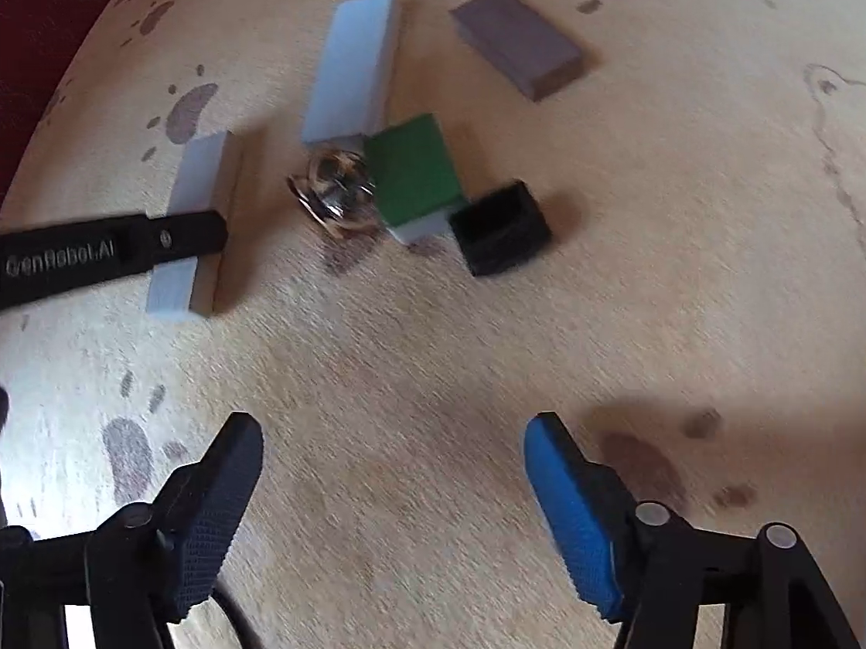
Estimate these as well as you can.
Question: If the shiny metal ball were pushed toward the left edge of the photo, would it get horizontally farther from the black cap at (499, 227)?
Answer: yes

Question: From the viewpoint of someone looking back toward the camera, is the shiny metal ball right of the brown block at (519, 47)?
Answer: yes

